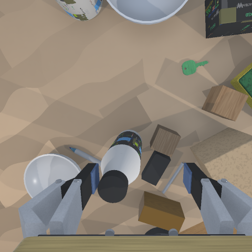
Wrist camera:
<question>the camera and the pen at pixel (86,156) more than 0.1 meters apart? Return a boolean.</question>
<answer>true</answer>
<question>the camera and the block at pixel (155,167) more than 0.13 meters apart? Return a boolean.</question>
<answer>true</answer>
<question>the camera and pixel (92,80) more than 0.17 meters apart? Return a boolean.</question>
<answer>true</answer>
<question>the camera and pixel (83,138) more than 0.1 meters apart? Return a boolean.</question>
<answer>true</answer>
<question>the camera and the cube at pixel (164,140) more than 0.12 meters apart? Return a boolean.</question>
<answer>true</answer>
